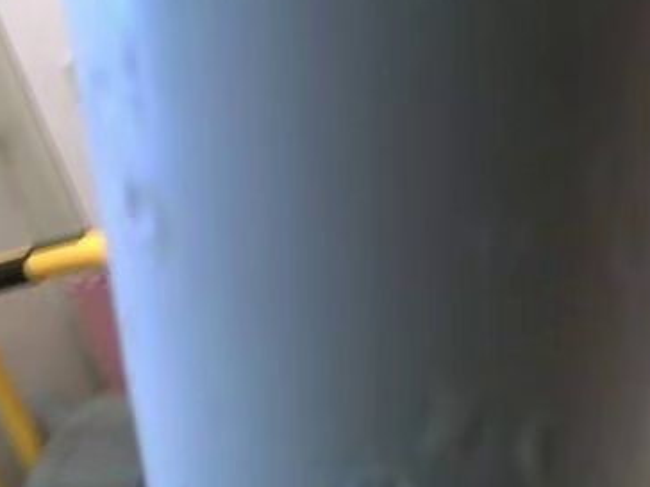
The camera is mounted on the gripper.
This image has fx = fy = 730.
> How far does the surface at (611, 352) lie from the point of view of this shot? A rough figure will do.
Around 8 centimeters.
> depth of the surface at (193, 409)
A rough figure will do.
Around 8 centimeters.
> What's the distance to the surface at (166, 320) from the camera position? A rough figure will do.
Around 7 centimeters.
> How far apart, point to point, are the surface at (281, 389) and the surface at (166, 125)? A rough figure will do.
Around 3 centimeters.
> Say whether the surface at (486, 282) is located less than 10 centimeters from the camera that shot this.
Yes.
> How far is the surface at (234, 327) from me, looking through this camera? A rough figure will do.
Around 7 centimeters.
